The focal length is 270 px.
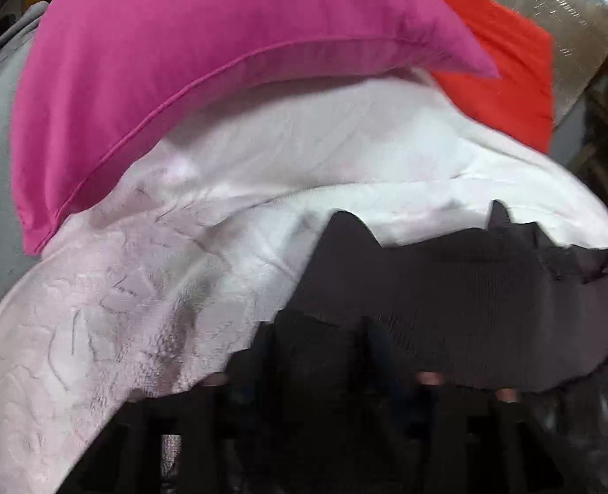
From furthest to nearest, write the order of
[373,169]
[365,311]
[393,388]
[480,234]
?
[373,169], [480,234], [365,311], [393,388]

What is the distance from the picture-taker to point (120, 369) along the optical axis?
0.382ft

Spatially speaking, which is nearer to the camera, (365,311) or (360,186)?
(365,311)

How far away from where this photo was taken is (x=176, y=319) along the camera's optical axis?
139 mm

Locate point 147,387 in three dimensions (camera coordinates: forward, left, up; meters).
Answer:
(0.113, 0.085, -0.074)

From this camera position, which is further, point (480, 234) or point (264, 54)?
point (480, 234)

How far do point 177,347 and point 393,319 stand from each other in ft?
0.386

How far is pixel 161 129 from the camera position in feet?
0.325

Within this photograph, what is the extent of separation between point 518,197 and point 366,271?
0.242 meters

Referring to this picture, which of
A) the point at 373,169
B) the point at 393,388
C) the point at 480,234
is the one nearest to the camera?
the point at 393,388

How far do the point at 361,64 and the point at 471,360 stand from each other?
7.10 inches

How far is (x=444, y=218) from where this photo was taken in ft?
0.669

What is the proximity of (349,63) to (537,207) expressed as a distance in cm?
28.7

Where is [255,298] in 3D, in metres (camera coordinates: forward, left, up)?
(0.153, 0.028, -0.029)

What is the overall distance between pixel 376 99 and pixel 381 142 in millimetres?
36

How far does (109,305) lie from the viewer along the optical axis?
5.45 inches

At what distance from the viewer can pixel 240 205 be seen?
0.626 ft

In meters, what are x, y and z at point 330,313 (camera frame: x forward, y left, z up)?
(0.131, -0.013, -0.033)

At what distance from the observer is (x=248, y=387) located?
0.072m

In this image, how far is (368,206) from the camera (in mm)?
199

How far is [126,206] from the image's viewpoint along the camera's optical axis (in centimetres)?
18.5

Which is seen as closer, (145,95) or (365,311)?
(145,95)

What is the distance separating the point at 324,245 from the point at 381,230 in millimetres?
52
